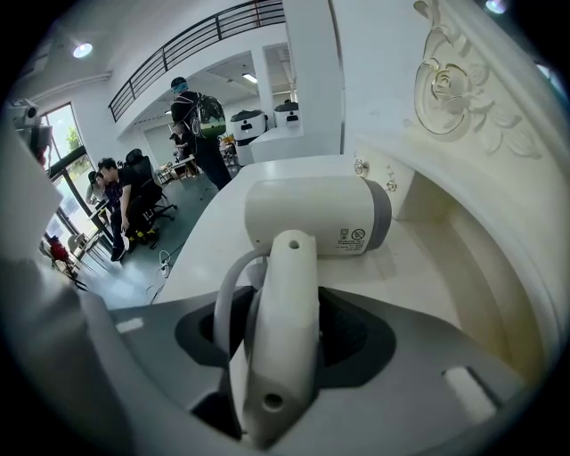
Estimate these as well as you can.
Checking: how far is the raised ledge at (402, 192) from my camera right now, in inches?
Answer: 5.2 in
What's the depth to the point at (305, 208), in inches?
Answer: 3.9 in
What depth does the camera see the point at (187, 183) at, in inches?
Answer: 116.6 in
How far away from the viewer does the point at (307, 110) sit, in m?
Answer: 0.662 m
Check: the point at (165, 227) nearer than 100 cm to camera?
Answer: no
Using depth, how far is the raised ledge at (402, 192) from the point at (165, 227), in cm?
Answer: 253.7 cm
